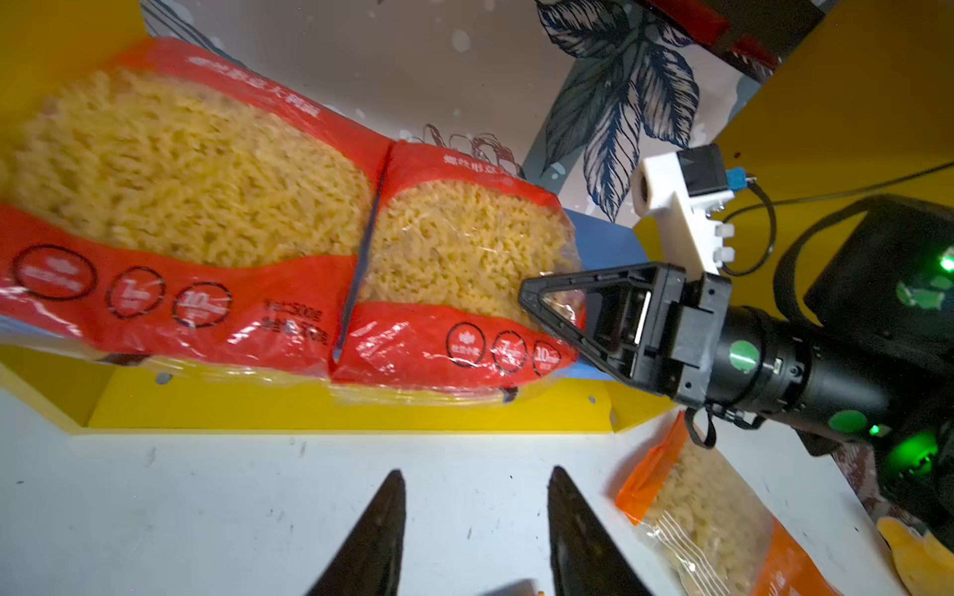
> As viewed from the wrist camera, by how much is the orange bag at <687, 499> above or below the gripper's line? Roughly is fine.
Down 26cm
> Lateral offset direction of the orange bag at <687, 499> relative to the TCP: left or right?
Right
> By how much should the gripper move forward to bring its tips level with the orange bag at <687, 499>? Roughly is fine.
Approximately 16cm
